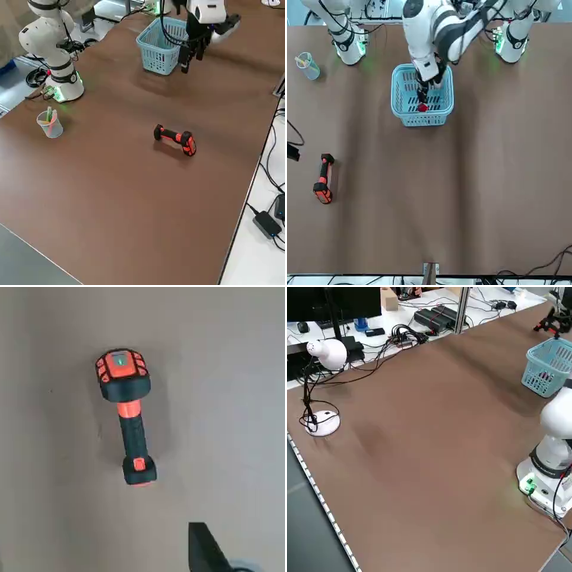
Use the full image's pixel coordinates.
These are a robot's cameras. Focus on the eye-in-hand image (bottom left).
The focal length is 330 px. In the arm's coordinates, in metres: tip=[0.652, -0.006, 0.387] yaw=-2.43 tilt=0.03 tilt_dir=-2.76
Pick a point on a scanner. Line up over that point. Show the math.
Scanner: pixel (126, 411)
Spot straight below the gripper: (99, 412)
Gap right in the picture ≈ 0.037 m
Gap up in the picture ≈ 0.011 m
Picture right, in the arm's axes = (cos(yaw), sin(yaw)) = (cos(-2.43), sin(-2.43)) = (-0.757, -0.653)
Picture up, in the arm's axes = (-sin(yaw), cos(yaw)) = (0.653, -0.757)
Move = gap right × picture right + gap up × picture up = 0.037 × (-0.757, -0.653) + 0.011 × (0.653, -0.757) = (-0.021, -0.032) m
Target = tip + move = (0.652, -0.006) + (-0.021, -0.032) = (0.631, -0.038) m
Length of the move = √((-0.021)² + (-0.032)²) = 0.038 m
Lined up to begin with (within 0.02 m)? 0.038 ≥ 0.02, so no
